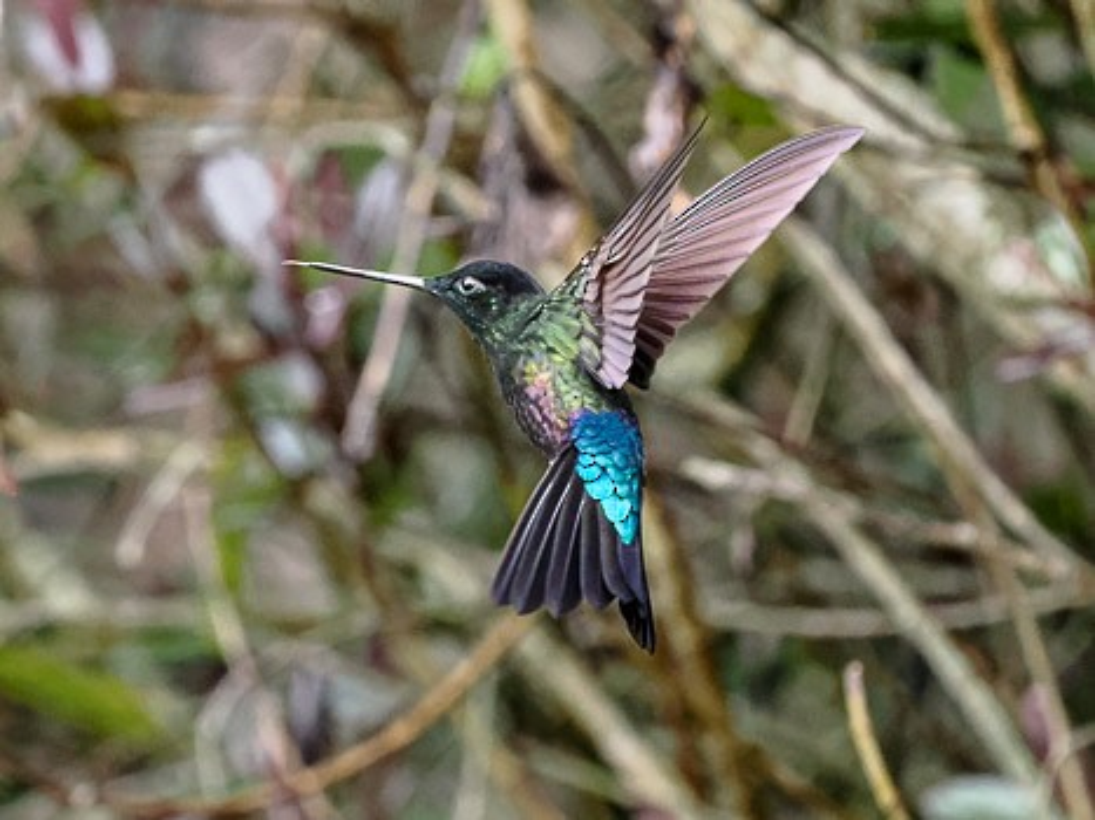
Along the camera's viewing axis, the hovering hummingbird at 601,357 is 54 centimetres out.
The hovering hummingbird at 601,357 and the spot at 634,586 sit about 5 centimetres from each other.
The distance between the lens and the spot at 538,383 is 55 centimetres.
From the viewpoint of this photo, the spot at 699,282 is 56 centimetres away.
By my estimate, the spot at 634,586 is 51 centimetres from the camera.
In this image, the depth of the spot at 674,289 is roughly 57 centimetres.
